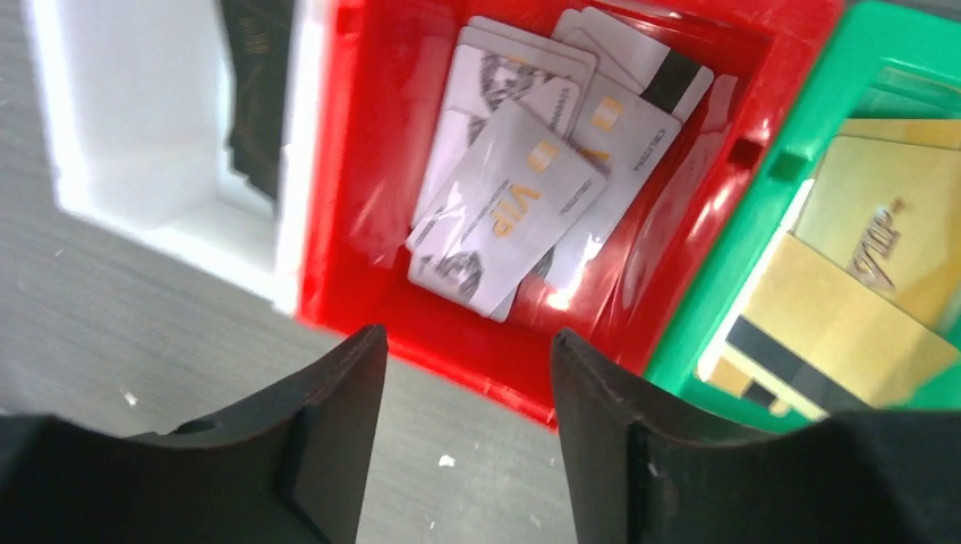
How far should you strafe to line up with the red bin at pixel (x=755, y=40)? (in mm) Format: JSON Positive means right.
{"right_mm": 71}
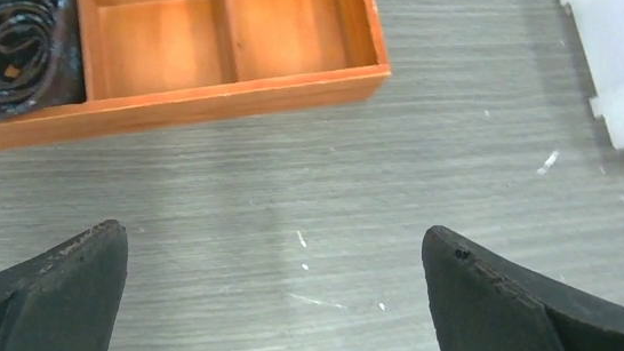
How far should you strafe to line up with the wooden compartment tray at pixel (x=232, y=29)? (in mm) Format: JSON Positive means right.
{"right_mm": -27}
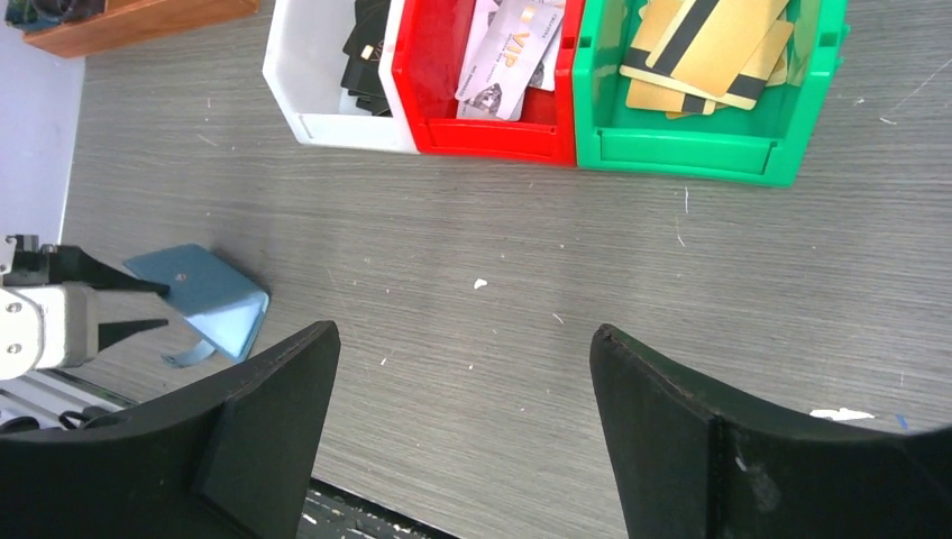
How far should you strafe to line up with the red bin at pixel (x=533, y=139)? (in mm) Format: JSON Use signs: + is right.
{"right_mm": 45}
